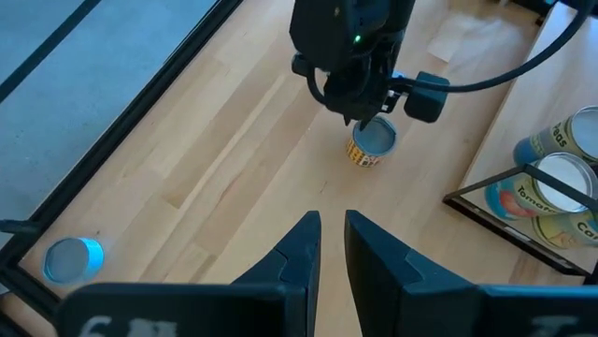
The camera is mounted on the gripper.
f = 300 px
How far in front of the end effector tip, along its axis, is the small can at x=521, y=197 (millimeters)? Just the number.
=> 231
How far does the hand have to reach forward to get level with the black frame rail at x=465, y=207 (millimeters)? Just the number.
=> 316
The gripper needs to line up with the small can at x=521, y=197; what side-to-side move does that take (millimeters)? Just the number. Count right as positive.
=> 253
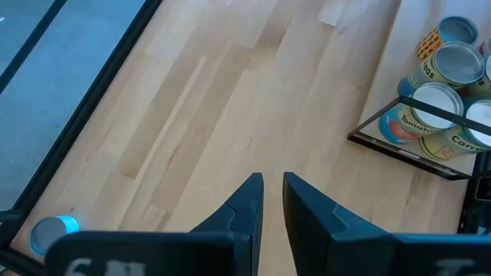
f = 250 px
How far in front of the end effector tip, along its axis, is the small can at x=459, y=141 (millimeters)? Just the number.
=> 229
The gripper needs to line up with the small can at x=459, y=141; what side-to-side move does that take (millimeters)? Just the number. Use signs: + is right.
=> 287
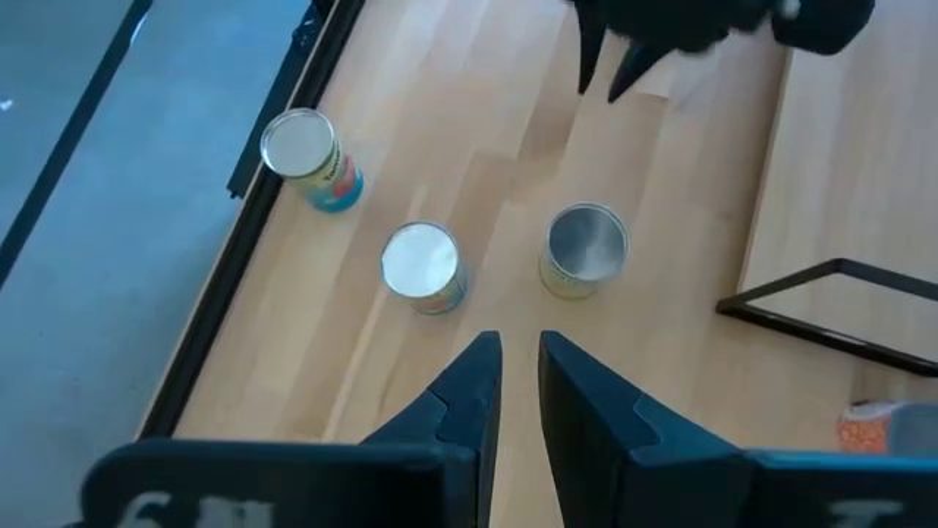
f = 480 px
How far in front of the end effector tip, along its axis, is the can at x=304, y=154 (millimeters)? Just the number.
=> 348
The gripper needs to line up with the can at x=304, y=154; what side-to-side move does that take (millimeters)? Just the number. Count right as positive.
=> -167
